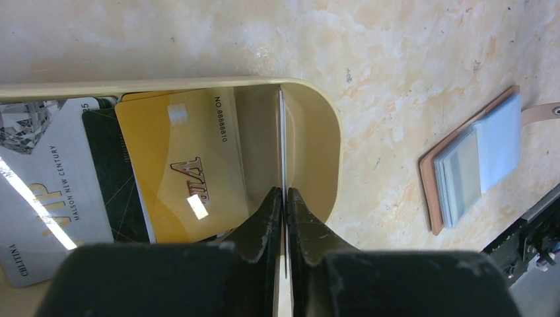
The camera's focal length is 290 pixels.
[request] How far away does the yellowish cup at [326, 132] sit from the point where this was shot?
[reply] I'd say 15.5 cm.
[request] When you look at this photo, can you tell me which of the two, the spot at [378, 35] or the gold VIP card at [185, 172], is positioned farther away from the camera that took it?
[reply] the spot at [378, 35]
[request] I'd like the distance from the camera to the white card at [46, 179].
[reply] About 12.9 cm.
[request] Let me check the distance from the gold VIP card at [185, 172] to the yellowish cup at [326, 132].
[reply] About 7.8 cm, straight-line.
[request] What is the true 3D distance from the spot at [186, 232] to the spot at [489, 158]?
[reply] The distance is about 31.7 cm.
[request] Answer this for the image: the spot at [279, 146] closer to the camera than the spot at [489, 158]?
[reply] Yep
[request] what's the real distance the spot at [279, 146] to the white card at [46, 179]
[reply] About 10.8 cm.
